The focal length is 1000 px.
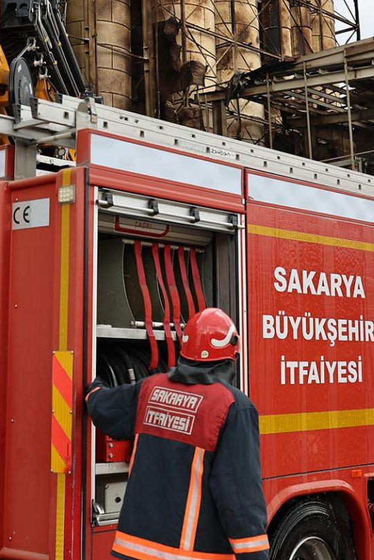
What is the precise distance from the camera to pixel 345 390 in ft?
21.4

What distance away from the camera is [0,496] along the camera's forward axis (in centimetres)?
491

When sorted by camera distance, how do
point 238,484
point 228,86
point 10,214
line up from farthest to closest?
point 228,86 → point 10,214 → point 238,484

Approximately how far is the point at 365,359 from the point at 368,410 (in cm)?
33

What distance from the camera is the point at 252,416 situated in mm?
4386

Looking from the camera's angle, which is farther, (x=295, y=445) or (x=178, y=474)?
(x=295, y=445)

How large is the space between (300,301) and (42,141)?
77.8 inches

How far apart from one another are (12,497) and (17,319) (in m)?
0.83

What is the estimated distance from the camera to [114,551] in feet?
14.5

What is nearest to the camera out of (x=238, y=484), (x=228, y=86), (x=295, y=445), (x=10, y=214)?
(x=238, y=484)

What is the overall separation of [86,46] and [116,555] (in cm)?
1877

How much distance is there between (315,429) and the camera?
20.3 feet

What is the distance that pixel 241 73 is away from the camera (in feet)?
75.4

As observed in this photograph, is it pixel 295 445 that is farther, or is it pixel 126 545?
pixel 295 445

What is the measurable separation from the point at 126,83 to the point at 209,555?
19.4 metres

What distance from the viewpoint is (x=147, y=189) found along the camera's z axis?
508 centimetres

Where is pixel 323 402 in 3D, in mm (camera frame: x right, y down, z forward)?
(825, 733, 6296)

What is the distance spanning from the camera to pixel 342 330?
6537 millimetres

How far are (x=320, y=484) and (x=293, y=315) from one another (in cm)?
99

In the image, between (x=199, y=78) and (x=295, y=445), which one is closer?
(x=295, y=445)

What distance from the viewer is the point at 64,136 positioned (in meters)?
5.00

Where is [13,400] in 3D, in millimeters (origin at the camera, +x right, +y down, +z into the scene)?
(-843, 578, 4924)

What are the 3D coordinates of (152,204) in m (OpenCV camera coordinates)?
(-0.18, -0.39, 5.12)
